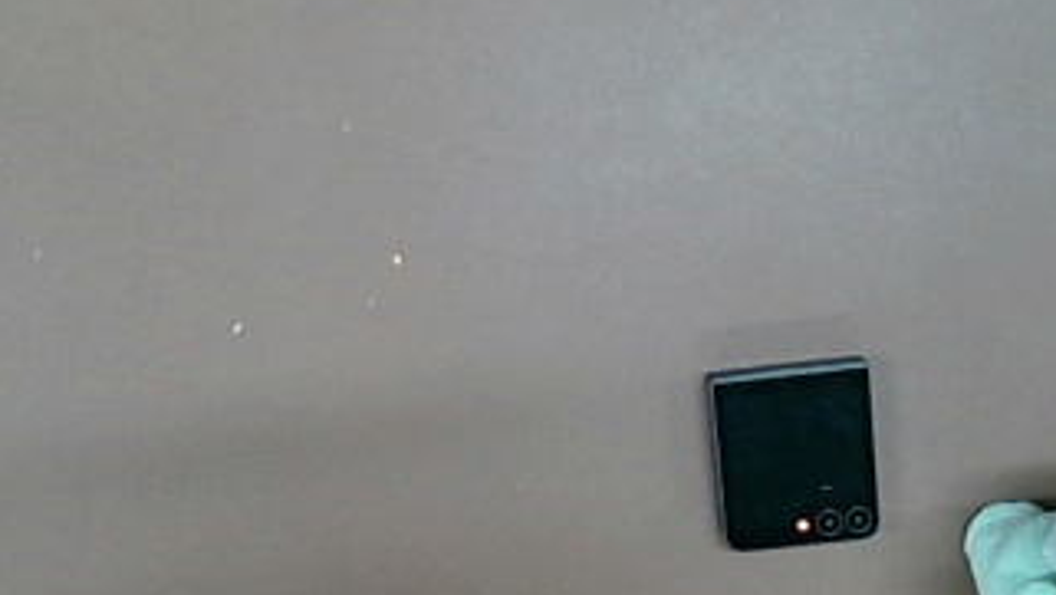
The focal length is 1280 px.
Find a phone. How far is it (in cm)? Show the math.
Location: (791, 422)
Edge pixels: (787, 365), (802, 545)
Apparent size = sqrt((802 - 787)**2 + (545 - 365)**2) = 181 px
Physical size ~ 8.4 cm
Depth = focal length * physical size / apparent size = 1280 * 8.4 / 181 = 59.4 cm
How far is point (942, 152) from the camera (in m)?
0.57
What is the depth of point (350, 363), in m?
0.60
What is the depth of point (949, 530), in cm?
59.8
